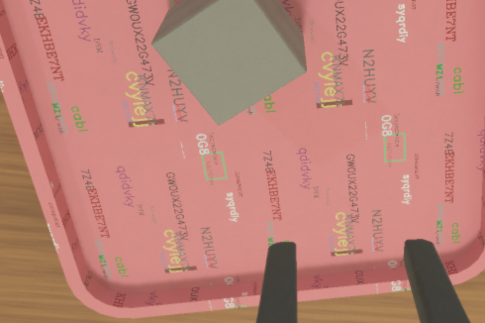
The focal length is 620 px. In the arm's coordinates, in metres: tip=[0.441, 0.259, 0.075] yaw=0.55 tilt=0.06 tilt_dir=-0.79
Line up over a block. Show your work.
Block: at (232, 43)
Where the gripper would land: (313, 10)
Gap right in the image ≈ -0.029 m
Gap up in the image ≈ 0.001 m
Image right, in the arm's axes = (cos(yaw), sin(yaw)) = (cos(0.55), sin(0.55)) = (0.853, 0.523)
Image up, in the arm's axes = (-sin(yaw), cos(yaw)) = (-0.523, 0.853)
Move = gap right × image right + gap up × image up = -0.029 × (0.853, 0.523) + 0.001 × (-0.523, 0.853) = (-0.025, -0.014) m
Goal = tip + move = (0.441, 0.259) + (-0.025, -0.014) = (0.416, 0.245) m
Length of the move = √((-0.025)² + (-0.014)²) = 0.029 m
Lined up before moving (within 0.02 m)? 0.029 ≥ 0.02, so no
